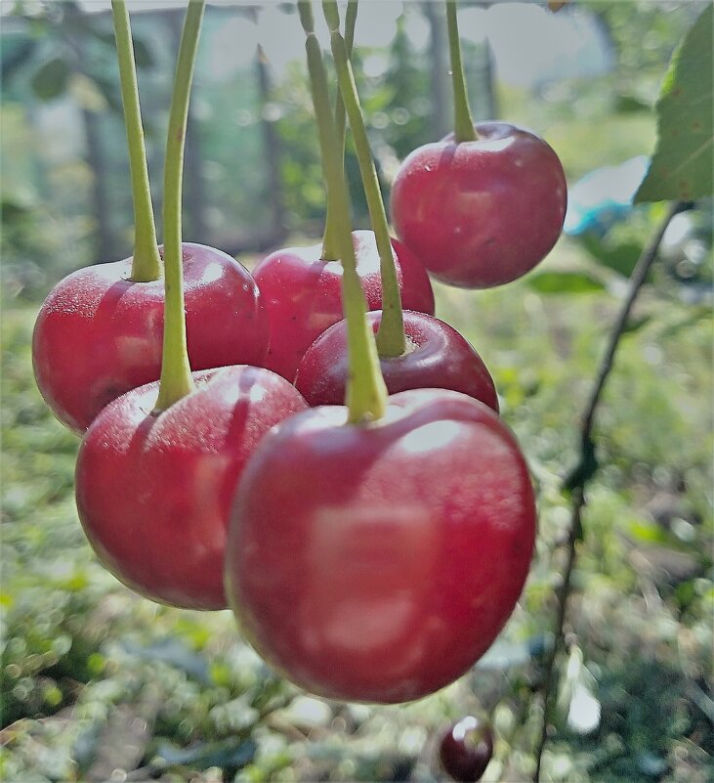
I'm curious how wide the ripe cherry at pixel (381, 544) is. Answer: 24 mm
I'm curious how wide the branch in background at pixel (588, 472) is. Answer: 3 mm
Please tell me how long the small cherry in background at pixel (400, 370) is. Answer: 16 mm
